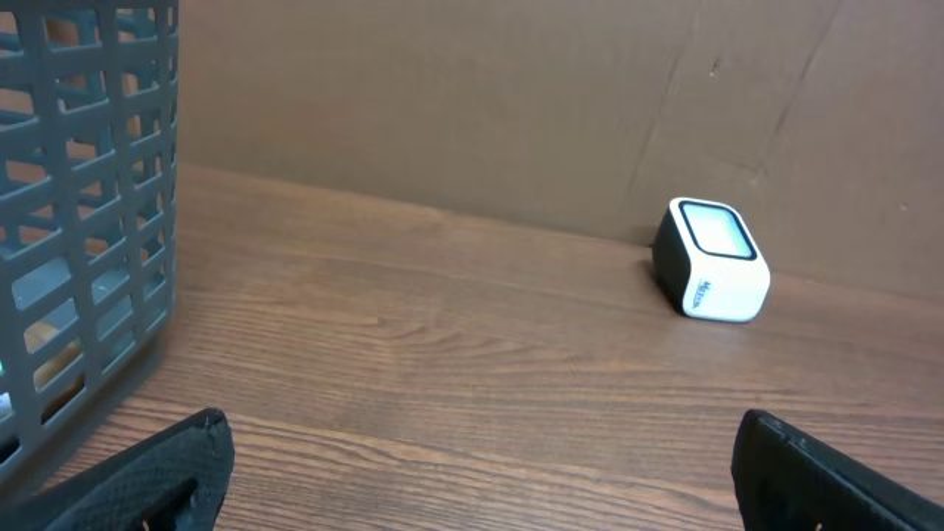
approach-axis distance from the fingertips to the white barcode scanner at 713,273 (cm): 35.2
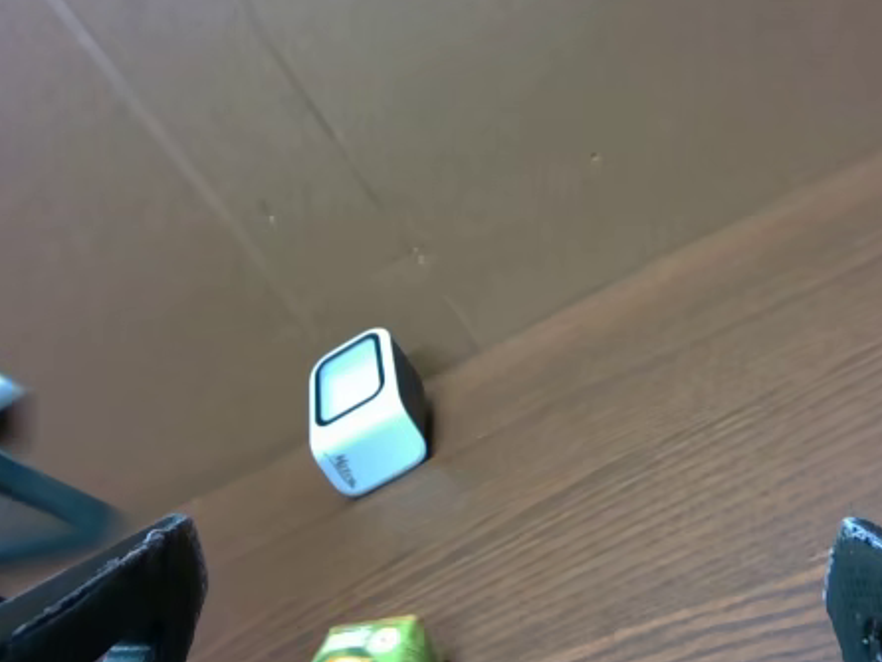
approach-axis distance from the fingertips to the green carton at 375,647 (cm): 14.9
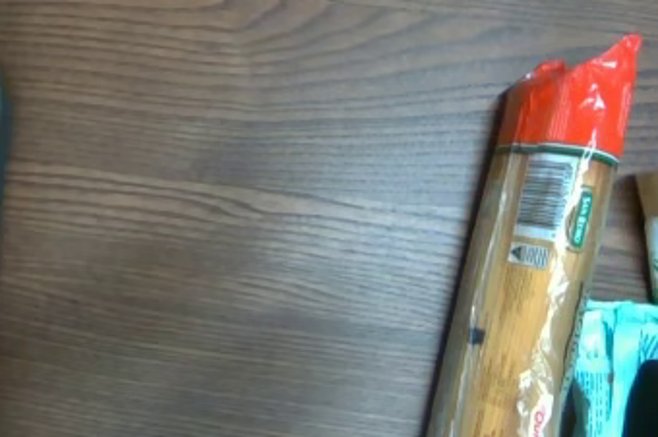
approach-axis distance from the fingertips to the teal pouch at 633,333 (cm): 19.2
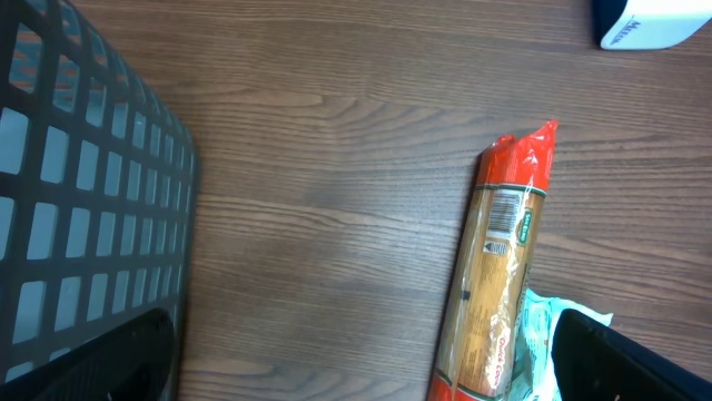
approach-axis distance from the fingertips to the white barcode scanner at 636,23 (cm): 32.5
